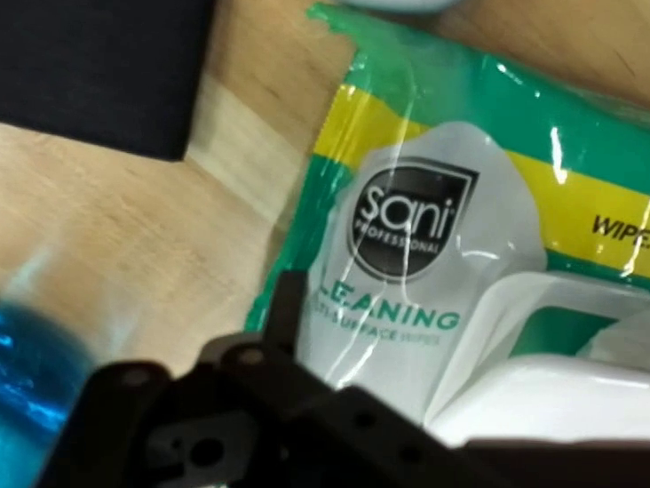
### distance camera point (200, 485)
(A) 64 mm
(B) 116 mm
B

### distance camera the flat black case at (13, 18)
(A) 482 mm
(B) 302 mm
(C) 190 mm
C

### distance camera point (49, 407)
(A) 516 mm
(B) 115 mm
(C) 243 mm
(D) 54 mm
C

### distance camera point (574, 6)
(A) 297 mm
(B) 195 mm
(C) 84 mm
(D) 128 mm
B

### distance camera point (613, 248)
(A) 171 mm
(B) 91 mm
A

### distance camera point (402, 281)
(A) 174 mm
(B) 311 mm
A

